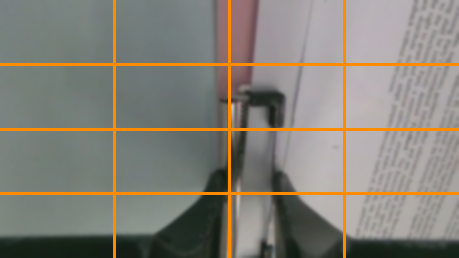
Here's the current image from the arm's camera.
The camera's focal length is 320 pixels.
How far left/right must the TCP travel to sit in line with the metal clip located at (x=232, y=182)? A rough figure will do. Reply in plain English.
10 millimeters to the left or so.
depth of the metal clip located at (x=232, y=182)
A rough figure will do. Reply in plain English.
Maybe 150 millimeters.
